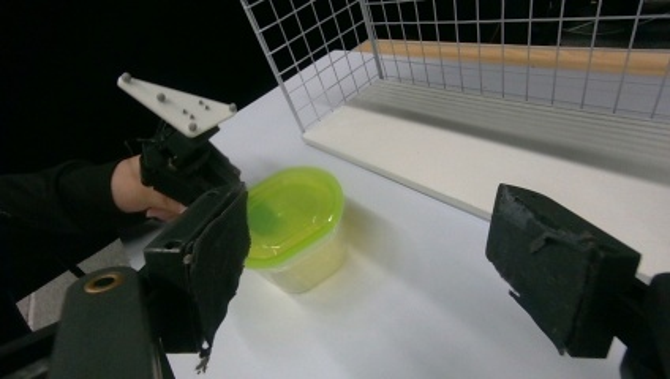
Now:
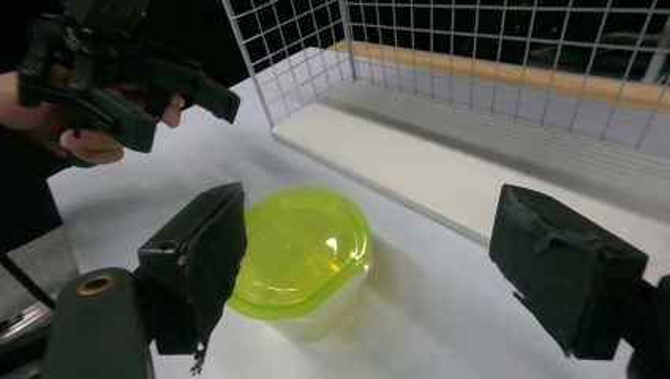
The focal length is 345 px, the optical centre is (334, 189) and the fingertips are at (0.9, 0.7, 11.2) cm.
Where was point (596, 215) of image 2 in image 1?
[640, 195]
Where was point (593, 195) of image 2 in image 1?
[641, 176]
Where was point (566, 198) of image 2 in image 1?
[607, 181]
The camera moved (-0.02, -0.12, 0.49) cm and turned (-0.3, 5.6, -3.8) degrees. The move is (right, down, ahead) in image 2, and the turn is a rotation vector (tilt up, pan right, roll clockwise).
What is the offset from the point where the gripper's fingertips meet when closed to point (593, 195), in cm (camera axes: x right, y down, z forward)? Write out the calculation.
In image 1: (641, 176)
Lens distortion: small
Corrected for the turn = (641, 176) rotated by (0.3, -5.6, 3.8) degrees = (586, 193)
Shift in x = 586 − 593 = -7 px, too small to triangulate
Depth by eye ≈ 26.0 cm
Right of the camera ≈ 19.8 cm
Down from the camera ≈ 0.5 cm
From the fingertips = (right, down, depth) − fingertips = (19.8, 0.5, 26.0) − (0.9, 0.7, 11.2) = (18.9, -0.2, 14.8) cm
Would the fingertips close on that exact spot? no
